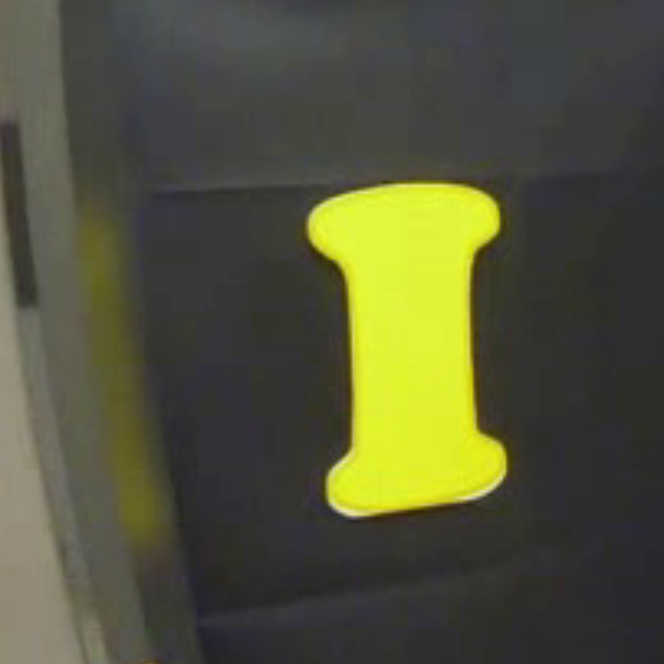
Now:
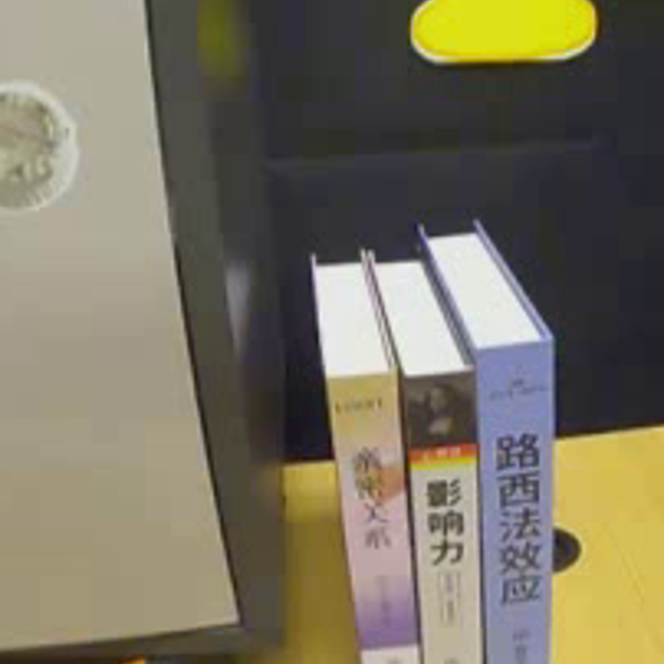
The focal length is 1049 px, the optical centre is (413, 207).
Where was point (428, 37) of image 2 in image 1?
[344, 494]
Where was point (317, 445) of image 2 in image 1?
out of view
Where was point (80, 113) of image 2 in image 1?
out of view
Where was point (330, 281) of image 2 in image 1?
out of view
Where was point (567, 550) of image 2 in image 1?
out of view
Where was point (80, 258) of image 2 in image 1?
out of view
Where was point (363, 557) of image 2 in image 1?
out of view
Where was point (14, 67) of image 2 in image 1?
out of view
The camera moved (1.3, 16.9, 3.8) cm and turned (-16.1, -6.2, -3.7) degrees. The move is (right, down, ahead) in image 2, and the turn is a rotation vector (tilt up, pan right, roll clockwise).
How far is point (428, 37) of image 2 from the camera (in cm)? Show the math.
Same point in image 1: (344, 494)
Lens distortion: too large to triangulate
Depth ≈ 81.8 cm
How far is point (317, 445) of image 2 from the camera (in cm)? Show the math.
Same point in image 1: out of view, so can't triangulate
Depth ≈ 82.6 cm
